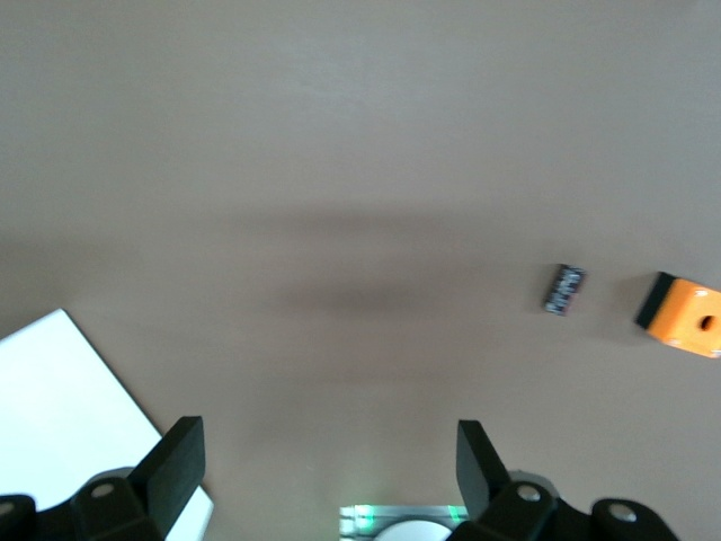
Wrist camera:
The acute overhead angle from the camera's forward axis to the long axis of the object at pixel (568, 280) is 22°.
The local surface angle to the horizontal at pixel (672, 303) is 87°.
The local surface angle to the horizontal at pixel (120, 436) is 90°.
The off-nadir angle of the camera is 17°.
